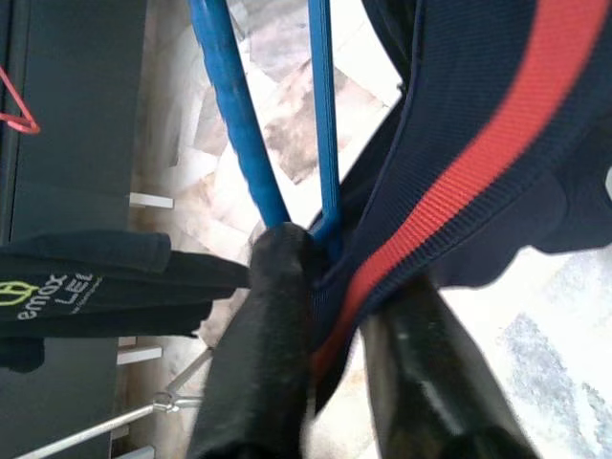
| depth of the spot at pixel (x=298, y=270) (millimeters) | 71 |
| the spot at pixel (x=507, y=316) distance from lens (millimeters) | 685 |
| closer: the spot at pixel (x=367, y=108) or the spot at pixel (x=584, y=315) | spot at pixel (x=584, y=315) |
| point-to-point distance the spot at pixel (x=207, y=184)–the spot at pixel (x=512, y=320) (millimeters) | 1064 |
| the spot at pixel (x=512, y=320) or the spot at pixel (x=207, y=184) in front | spot at pixel (x=512, y=320) |
